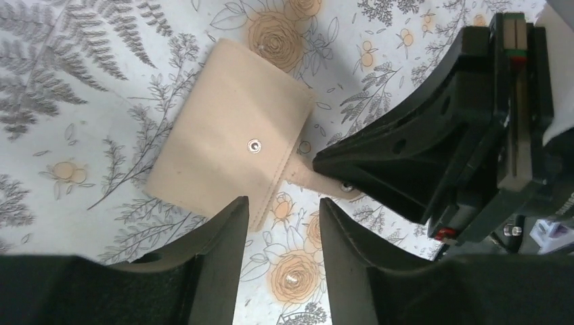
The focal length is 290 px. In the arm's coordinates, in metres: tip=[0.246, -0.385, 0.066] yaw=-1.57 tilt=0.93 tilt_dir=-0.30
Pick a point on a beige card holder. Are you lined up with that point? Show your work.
Beige card holder: pixel (228, 158)
Where the gripper would land if lowered straight down: (258, 194)
Error right in the image: about -0.020 m
Error up in the image: about 0.023 m
Image right, in the arm's axes = (cos(yaw), sin(yaw)) = (cos(-1.57), sin(-1.57)) = (0.001, -1.000)
Image up, in the arm's axes = (-sin(yaw), cos(yaw)) = (1.000, 0.001)
Move = error right * image right + error up * image up = -0.020 * (0.001, -1.000) + 0.023 * (1.000, 0.001) = (0.023, 0.020) m
Goal = tip + move = (0.246, -0.385) + (0.023, 0.020) = (0.269, -0.365) m
Length of the move = sqrt(0.023^2 + 0.020^2) = 0.030 m
Lined up (within 0.02 m)? 0.030 >= 0.02, so no
